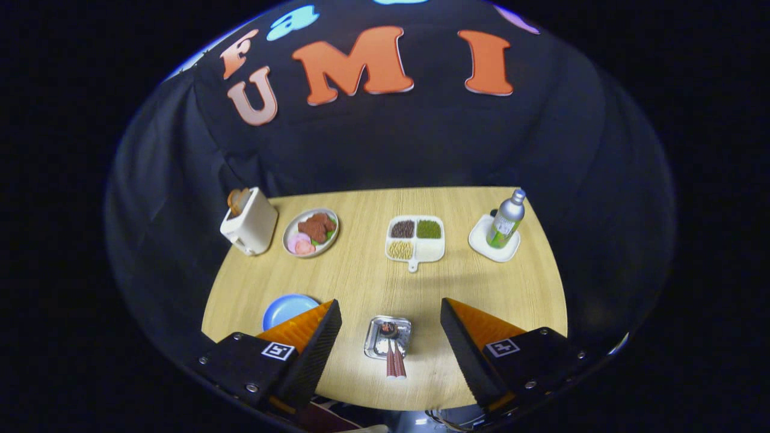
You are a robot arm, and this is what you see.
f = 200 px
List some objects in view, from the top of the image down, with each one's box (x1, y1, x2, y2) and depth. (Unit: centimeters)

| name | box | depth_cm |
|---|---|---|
| green bottle | [486, 188, 526, 248] | 33.7 |
| white toaster | [220, 188, 278, 256] | 50.1 |
| bread slice | [227, 188, 251, 216] | 48.3 |
| round food plate | [283, 208, 340, 258] | 55.0 |
| white divided tray | [469, 214, 521, 263] | 46.9 |
| white divided tray | [385, 215, 445, 272] | 47.0 |
| blue plate | [262, 293, 319, 331] | 41.3 |
| square metal tray | [364, 315, 411, 360] | 27.0 |

